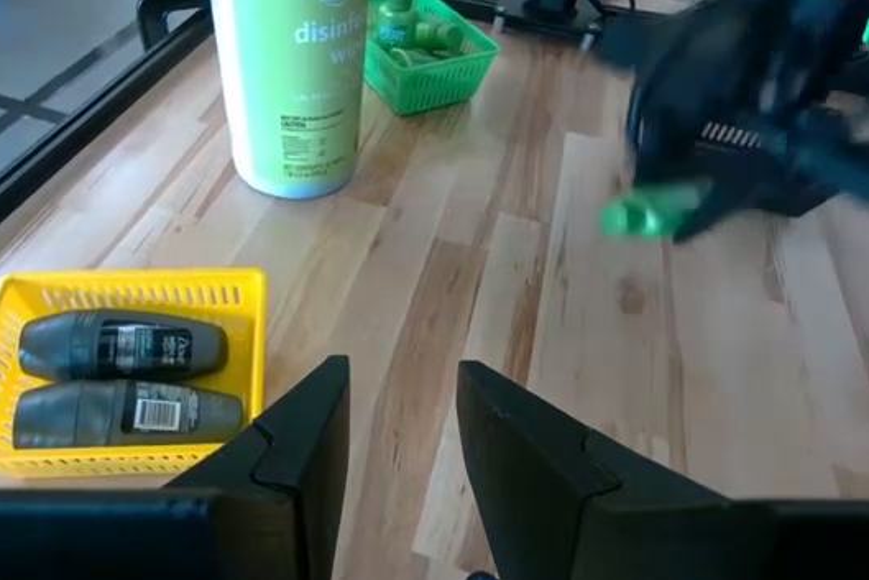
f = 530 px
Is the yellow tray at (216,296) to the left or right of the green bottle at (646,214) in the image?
left
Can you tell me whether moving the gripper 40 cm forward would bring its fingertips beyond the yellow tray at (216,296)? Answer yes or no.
Yes.
